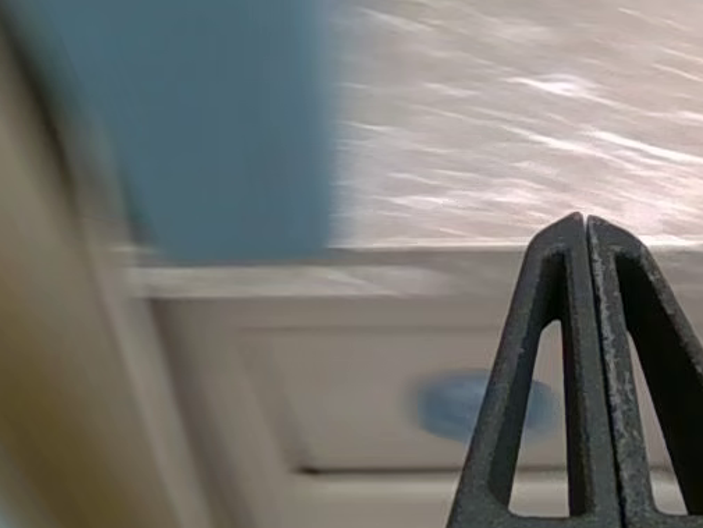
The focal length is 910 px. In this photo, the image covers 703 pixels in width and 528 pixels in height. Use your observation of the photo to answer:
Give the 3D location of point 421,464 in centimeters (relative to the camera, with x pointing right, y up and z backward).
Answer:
(5.7, -16.0, -72.0)

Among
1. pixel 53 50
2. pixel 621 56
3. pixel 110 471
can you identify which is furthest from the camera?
pixel 110 471

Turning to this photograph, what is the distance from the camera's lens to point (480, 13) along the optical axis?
0.56 meters

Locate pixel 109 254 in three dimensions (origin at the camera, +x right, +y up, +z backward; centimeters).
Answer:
(-12.6, 0.5, -51.3)

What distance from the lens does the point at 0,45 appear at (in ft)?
1.38

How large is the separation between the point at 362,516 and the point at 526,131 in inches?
17.07

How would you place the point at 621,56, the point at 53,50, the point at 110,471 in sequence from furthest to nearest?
the point at 110,471
the point at 621,56
the point at 53,50

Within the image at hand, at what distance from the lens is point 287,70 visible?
0.38 metres

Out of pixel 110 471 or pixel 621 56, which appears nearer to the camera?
pixel 621 56

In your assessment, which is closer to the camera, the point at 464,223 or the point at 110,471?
the point at 464,223

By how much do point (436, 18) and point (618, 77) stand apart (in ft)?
0.41

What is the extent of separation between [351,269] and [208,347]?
19.6cm

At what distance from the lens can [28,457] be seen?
0.64 m

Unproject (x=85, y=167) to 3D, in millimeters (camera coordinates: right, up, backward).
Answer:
(-127, 47, -472)

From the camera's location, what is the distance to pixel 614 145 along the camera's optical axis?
0.46 metres

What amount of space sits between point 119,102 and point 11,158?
0.272 ft

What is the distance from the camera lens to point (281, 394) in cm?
68.1

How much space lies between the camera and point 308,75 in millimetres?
383

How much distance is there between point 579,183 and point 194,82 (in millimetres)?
188

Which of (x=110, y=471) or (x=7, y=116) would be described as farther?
(x=110, y=471)

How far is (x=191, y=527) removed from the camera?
73.4cm

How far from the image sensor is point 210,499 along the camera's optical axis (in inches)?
28.85

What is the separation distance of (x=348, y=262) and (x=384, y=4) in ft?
0.64
